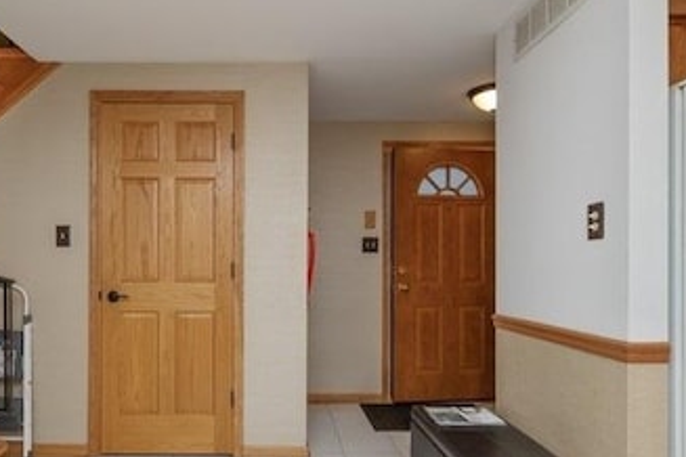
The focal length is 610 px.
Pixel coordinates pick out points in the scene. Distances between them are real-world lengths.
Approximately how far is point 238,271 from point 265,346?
1.61 ft

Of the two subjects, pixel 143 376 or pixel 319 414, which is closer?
pixel 143 376

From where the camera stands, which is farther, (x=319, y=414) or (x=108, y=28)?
(x=319, y=414)

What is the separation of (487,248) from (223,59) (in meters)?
2.82

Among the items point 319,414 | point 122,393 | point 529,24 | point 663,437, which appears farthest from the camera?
point 319,414

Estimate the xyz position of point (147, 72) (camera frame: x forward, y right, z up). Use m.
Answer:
(3.64, -1.19, 0.94)

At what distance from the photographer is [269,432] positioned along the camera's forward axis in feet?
11.8

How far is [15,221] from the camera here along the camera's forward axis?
3492 mm

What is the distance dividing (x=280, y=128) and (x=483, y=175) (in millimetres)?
2280

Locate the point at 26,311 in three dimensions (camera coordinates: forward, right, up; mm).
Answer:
(3286, -1826, -477)

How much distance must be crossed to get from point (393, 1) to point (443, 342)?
123 inches

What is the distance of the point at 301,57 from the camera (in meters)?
3.64

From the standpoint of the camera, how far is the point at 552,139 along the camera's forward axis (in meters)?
2.69

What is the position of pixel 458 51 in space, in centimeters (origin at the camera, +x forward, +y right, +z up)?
(365, 64, 100)

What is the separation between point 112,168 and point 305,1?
1.57 meters

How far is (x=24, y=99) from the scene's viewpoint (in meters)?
3.54

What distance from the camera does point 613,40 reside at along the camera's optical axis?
2230 mm

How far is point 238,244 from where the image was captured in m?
3.65

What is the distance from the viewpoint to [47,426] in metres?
3.42

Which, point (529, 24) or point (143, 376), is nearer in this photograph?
point (529, 24)

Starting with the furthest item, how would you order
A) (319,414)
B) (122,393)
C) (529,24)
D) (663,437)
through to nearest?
(319,414)
(122,393)
(529,24)
(663,437)

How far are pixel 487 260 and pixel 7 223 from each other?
12.2ft

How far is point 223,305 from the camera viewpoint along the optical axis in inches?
143
